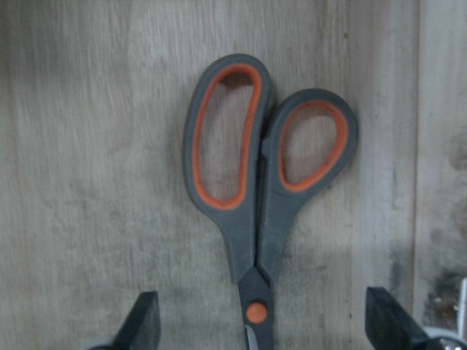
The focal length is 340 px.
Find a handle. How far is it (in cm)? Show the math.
Position in the image: (232, 214)
Edges: (183, 162), (256, 170)
Size in pixels = √((256 - 183)² + (170 - 162)²) = 73 px
Actual size ≈ 3.3 cm
Depth = focal length · actual size / size in pixels = 340 · 3.3 / 73 = 15.4 cm
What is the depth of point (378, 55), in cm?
14.0
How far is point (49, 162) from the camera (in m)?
0.154
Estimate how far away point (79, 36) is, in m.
0.147
